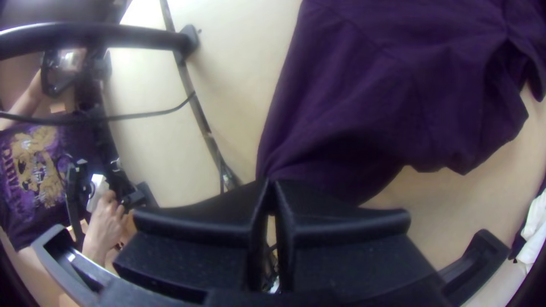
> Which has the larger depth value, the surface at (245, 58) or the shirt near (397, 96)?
the surface at (245, 58)
